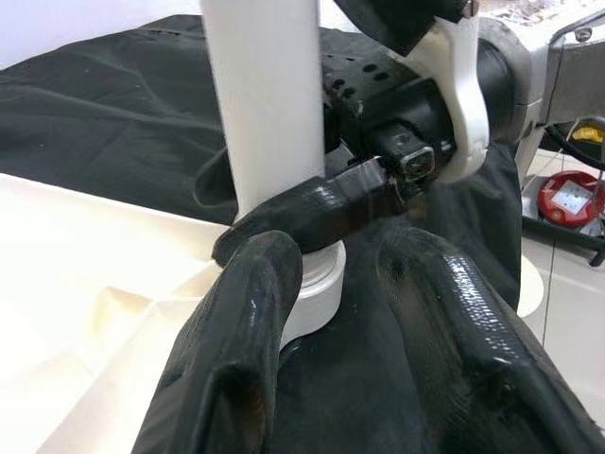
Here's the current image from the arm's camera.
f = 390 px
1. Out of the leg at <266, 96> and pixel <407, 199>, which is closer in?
the leg at <266, 96>
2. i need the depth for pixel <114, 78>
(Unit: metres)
0.433 metres
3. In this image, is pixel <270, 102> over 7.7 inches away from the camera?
nope
